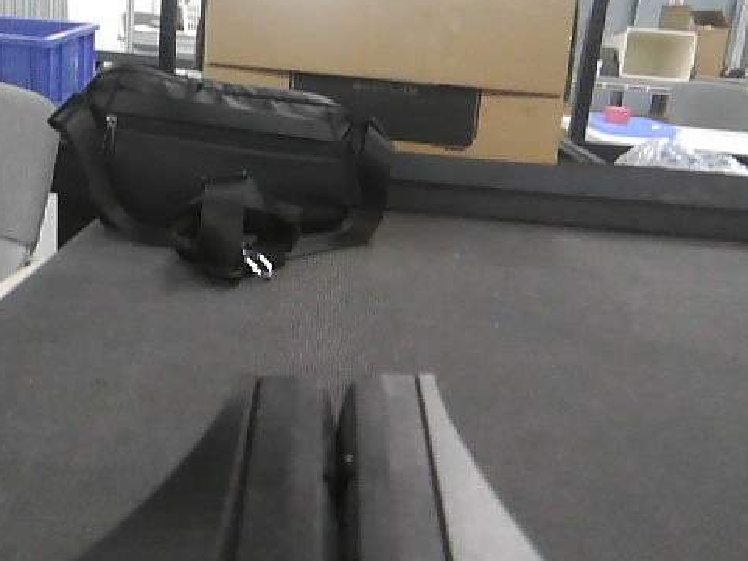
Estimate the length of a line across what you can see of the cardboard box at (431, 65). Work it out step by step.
Actual size ~ 46.0 cm
Endpoints: (202, 45), (569, 78)
Size in pixels = sqrt((569 - 202)**2 + (78 - 45)**2) = 368 px
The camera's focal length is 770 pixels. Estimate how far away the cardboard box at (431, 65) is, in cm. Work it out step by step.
Distance = focal length * actual size / size in pixels = 770 * 46.0 / 368 = 96.2 cm
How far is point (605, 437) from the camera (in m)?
0.473
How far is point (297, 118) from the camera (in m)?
0.823
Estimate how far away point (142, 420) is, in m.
0.454
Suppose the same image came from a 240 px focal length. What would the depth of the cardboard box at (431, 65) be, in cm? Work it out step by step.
Distance = focal length * actual size / size in pixels = 240 * 46.0 / 368 = 30.0 cm
